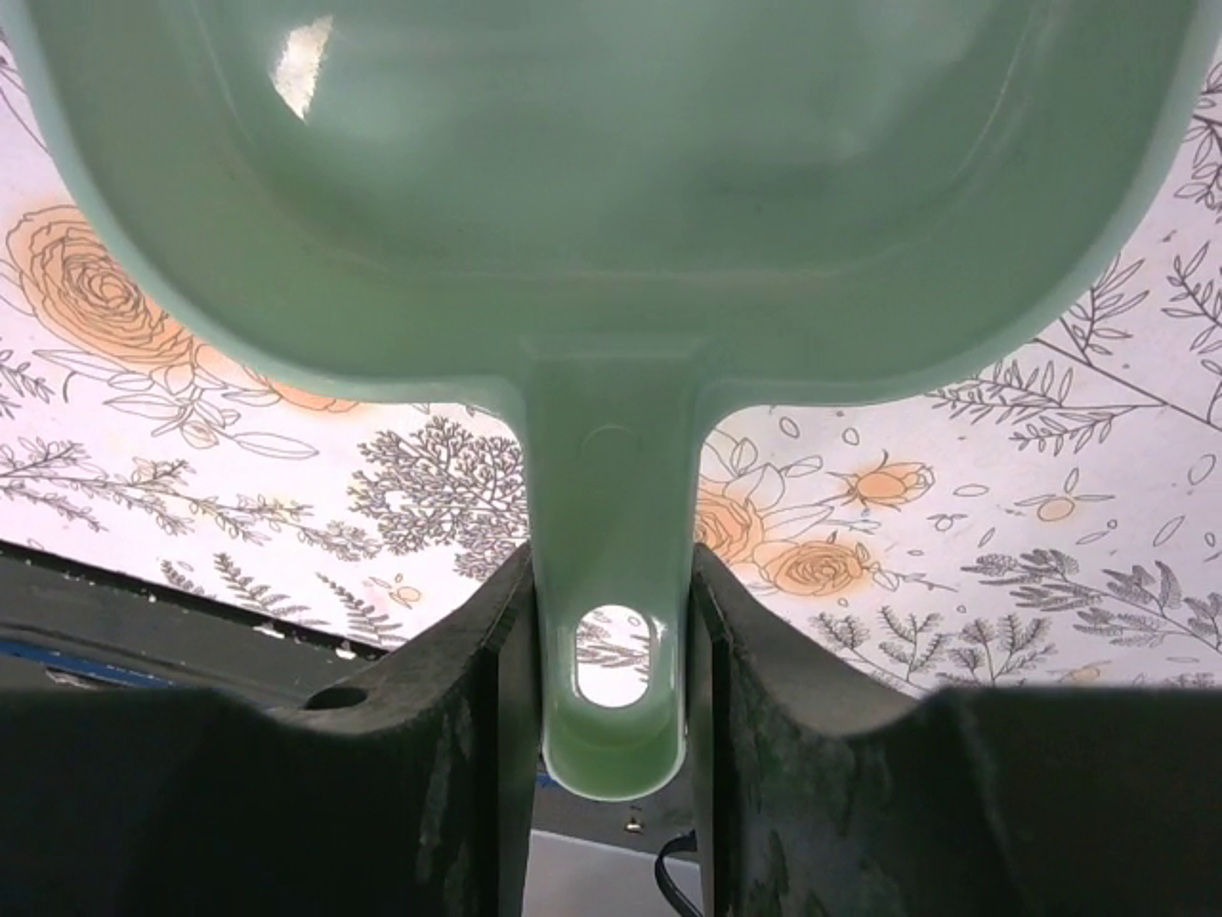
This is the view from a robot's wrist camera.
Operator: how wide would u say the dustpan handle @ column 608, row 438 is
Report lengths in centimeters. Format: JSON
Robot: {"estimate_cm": 2.4}
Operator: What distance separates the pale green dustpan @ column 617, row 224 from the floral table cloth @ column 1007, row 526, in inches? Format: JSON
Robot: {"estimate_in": 5.7}
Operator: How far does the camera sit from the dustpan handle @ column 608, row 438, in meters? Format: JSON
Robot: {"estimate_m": 0.110}
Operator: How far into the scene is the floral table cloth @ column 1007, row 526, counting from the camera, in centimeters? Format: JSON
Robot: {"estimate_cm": 20.2}
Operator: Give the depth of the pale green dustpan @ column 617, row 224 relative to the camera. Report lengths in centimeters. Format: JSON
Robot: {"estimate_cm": 12.0}
